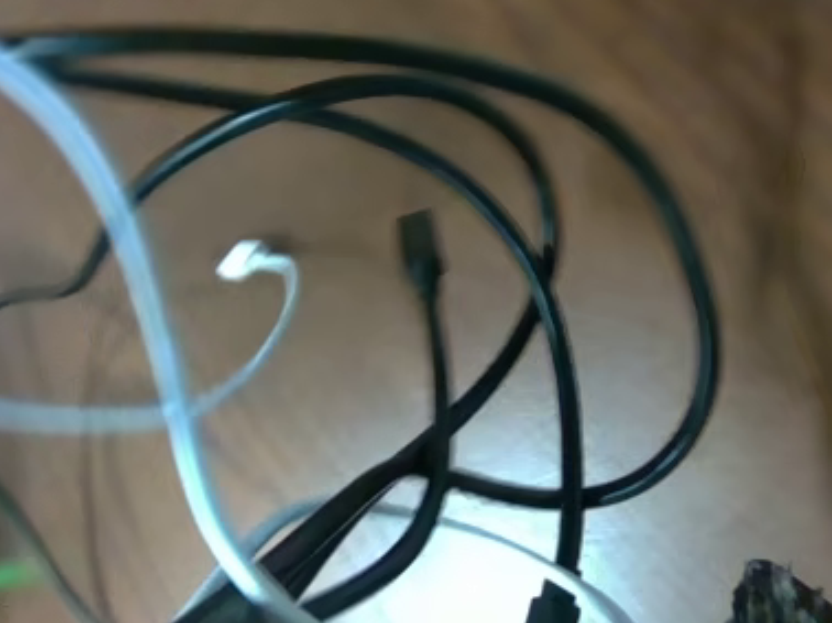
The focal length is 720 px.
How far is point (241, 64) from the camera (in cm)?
29.9
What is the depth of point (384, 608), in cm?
26.1
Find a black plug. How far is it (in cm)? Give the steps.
Position in the image: (417, 223)
Edges: (412, 214), (430, 298)
Apparent span = sqrt((430 - 412)^2 + (298 - 214)^2) = 86 px
Real span: about 3.2 cm
Depth = focal length * real span / apparent span = 720 * 3.2 / 86 = 26.8 cm
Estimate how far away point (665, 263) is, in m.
0.22
